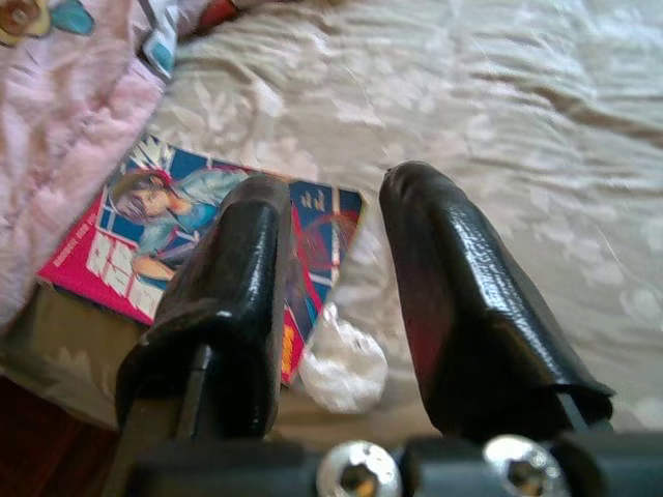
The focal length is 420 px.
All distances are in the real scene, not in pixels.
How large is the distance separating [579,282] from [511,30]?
11.54 inches

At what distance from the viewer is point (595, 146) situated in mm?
337

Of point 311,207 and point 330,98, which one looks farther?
point 330,98

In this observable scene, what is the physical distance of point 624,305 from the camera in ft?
0.867

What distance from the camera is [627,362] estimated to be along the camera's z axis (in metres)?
0.247

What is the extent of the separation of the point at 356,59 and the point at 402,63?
0.045 m

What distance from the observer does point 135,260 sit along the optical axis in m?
0.275

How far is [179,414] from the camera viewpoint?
0.209ft

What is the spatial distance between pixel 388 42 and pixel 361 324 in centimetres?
30.8

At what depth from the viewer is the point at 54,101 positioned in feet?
1.104

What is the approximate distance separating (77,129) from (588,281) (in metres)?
0.392

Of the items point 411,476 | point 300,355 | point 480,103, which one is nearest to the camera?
point 411,476

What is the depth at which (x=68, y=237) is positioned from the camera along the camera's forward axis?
0.285m

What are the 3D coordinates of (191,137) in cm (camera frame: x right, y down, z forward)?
(-11.7, -9.1, 35.0)

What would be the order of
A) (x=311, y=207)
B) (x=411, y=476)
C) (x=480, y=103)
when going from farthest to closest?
(x=480, y=103) → (x=311, y=207) → (x=411, y=476)

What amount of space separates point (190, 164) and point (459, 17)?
0.332 m

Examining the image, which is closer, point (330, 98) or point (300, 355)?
point (300, 355)

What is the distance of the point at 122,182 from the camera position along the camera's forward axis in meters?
0.308

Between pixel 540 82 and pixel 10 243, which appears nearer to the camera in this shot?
pixel 10 243

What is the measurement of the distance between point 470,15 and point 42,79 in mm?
420

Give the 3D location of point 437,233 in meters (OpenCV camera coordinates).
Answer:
(0.018, -0.002, 0.068)

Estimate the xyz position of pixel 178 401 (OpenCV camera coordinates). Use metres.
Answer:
(-0.024, 0.025, 0.067)

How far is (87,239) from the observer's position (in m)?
0.284
